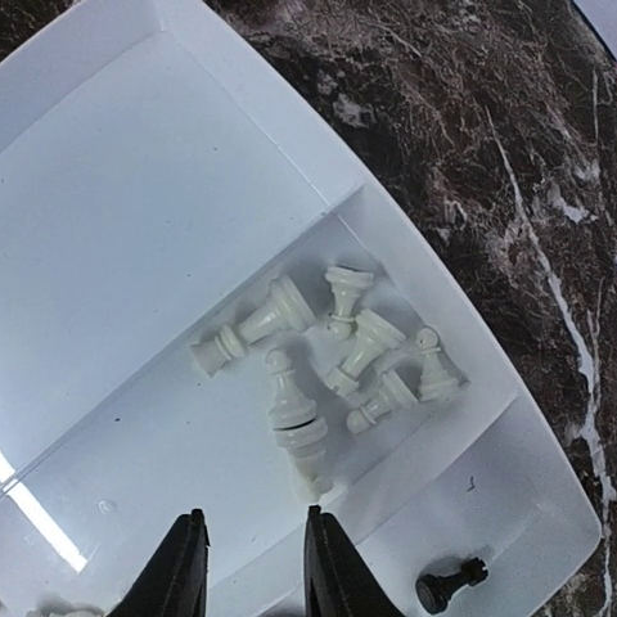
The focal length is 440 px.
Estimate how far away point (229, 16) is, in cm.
14.8
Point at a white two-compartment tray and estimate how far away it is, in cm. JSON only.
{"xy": [113, 198], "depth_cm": 14.3}
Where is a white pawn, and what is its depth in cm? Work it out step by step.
Pixel: (350, 283)
Opposite edges: (328, 328), (352, 270)
Span in pixels = sqrt((352 - 328)**2 + (328 - 270)**2) = 63 px
Physical span ~ 2.0 cm
Depth = focal length * physical span / span in pixels = 440 * 2.0 / 63 = 14.0 cm
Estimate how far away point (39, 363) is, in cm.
14.1
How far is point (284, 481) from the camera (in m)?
0.144
